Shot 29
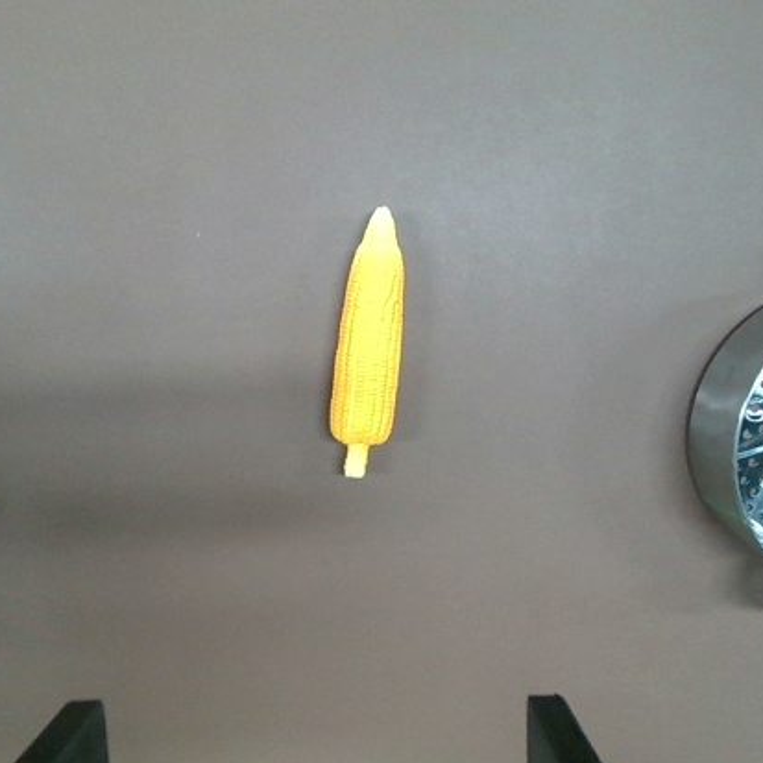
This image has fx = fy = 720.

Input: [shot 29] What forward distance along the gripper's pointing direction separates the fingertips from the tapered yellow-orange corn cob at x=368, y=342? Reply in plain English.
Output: Along the tool axis, the tapered yellow-orange corn cob at x=368, y=342 sits beyond the tool tip by 39.1 cm.
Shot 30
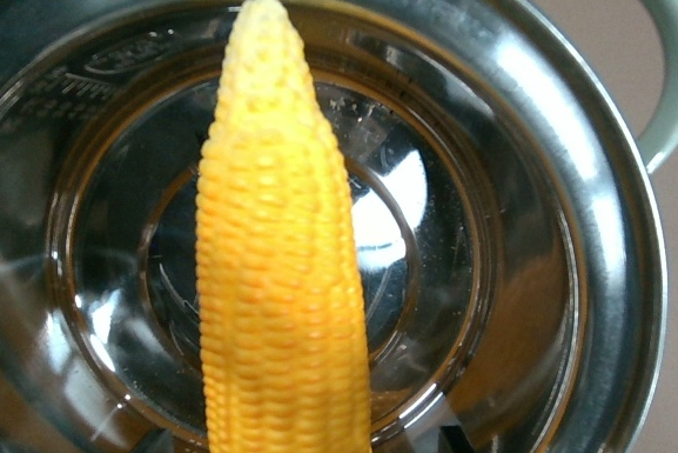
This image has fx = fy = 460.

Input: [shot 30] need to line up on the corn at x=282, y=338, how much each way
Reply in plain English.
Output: The in-plane displacement between the gripper axis and the corn at x=282, y=338 amounts to 0.5 cm to the left and 4.3 cm up.
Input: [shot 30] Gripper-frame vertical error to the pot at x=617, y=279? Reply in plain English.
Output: The TCP, moving up or down in the tool frame to center on the pot at x=617, y=279, needs to go 6.0 cm up.
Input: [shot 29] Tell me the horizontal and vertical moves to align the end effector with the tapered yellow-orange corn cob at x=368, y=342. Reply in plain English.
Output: The gripper is lined up with the tapered yellow-orange corn cob at x=368, y=342 once it moves 1.6 cm to the right and 9.3 cm up.
